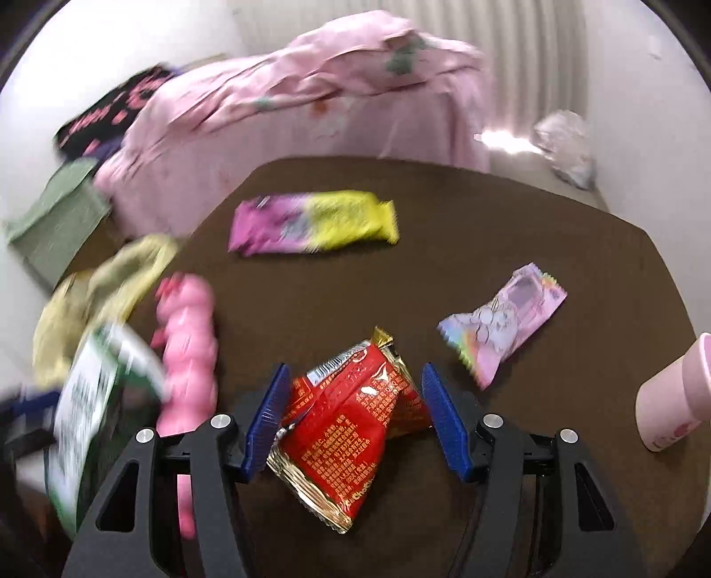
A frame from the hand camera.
Give me the depth of the pink caterpillar toy at (187, 347). Use inches.
4.9 inches

what depth is the spot at (433, 272) at
Use inches.
7.0 inches

I need to know which is nearer the camera, the spot at (460, 127) or the spot at (519, 133).
the spot at (460, 127)

i need the depth for the spot at (278, 307)
Use inches.
6.7 inches

Depth to the crumpled red snack wrapper at (351, 423), please. Use inches.
3.8 inches

